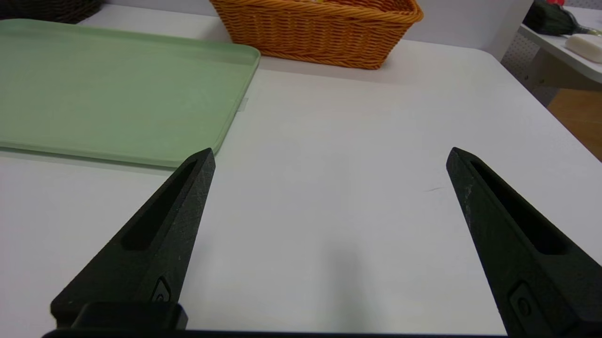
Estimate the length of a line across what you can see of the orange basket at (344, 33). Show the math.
True size ≈ 24.1 cm
Opposite edges: (229, 34), (403, 34)
Apparent size = 403 - 229 = 174 px
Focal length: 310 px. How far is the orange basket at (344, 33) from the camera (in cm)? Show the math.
Depth = focal length · true size / apparent size = 310 · 24.1 / 174 = 42.9 cm
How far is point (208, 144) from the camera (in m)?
0.284
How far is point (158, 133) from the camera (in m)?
0.290
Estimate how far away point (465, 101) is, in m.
0.405
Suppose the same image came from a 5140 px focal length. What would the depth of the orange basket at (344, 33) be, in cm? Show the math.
Depth = focal length · true size / apparent size = 5140 · 24.1 / 174 = 711.9 cm
